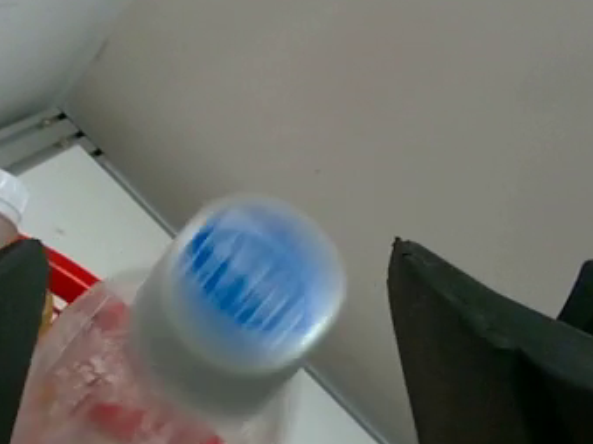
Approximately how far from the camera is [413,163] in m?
0.728

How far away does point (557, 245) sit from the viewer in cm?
72.4

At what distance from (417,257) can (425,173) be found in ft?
2.001

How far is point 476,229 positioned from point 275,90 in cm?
25.9

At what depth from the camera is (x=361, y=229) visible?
77.4 centimetres

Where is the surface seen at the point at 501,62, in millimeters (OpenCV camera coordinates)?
(195, -154, 663)

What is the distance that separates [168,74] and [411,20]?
0.275m

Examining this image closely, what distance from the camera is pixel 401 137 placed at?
0.720 m

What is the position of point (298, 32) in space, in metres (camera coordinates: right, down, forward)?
(0.001, -0.197, 0.702)

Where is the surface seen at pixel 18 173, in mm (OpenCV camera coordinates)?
(-275, -47, 655)

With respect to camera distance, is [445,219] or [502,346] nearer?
[502,346]

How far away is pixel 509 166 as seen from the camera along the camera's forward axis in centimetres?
70.3

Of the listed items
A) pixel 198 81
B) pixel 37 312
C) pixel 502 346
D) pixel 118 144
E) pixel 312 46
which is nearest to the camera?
pixel 502 346

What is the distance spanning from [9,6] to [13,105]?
0.597ft

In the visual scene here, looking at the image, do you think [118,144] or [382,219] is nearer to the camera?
[382,219]

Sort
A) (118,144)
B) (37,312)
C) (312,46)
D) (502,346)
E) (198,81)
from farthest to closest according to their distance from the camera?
(118,144) → (198,81) → (312,46) → (37,312) → (502,346)

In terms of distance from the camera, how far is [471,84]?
0.680 meters

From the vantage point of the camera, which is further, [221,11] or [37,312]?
[221,11]

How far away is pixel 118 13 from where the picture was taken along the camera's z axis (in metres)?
0.728

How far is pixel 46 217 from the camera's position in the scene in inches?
24.83

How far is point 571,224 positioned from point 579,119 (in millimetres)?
109

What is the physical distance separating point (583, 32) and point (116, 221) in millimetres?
485

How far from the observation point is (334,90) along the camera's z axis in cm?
71.8
